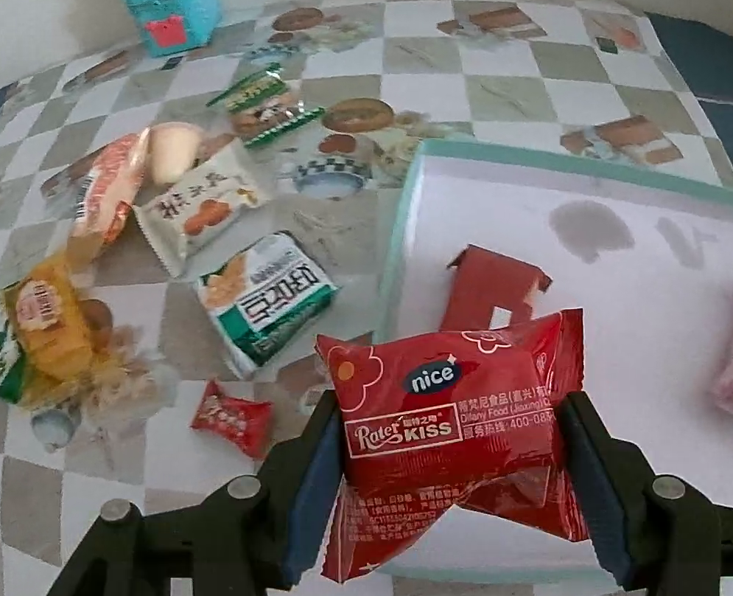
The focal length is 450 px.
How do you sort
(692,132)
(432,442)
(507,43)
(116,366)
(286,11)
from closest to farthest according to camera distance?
(432,442) < (116,366) < (692,132) < (507,43) < (286,11)

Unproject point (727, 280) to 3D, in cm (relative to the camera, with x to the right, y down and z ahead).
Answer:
(23.1, -1.0, 22.4)

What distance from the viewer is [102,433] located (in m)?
0.228

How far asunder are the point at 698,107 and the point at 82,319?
0.508 meters

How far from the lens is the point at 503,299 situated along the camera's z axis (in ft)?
0.688

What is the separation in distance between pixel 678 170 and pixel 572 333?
0.845ft

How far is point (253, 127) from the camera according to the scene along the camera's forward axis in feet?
0.978

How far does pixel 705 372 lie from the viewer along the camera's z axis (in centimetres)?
20.2

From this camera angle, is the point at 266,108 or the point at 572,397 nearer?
the point at 572,397

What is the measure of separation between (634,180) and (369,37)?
0.267 meters

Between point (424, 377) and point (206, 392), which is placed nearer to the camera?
point (424, 377)

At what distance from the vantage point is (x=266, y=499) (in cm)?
7.7

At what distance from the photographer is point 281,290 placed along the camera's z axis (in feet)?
0.744

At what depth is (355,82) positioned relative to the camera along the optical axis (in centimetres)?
33.5

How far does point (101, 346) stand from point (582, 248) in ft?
1.001

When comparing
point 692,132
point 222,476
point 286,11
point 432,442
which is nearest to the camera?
point 432,442

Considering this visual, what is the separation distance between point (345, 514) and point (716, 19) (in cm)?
65.1

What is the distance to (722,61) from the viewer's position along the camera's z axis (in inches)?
13.25

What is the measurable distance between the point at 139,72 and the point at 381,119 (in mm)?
284

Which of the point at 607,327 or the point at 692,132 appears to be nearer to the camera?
the point at 607,327

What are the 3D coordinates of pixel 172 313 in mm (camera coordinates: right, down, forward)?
(-119, 10, 258)

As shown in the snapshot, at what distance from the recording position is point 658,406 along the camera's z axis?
7.86 inches

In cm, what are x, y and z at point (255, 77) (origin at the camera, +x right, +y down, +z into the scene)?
(-9.2, -16.7, 31.5)
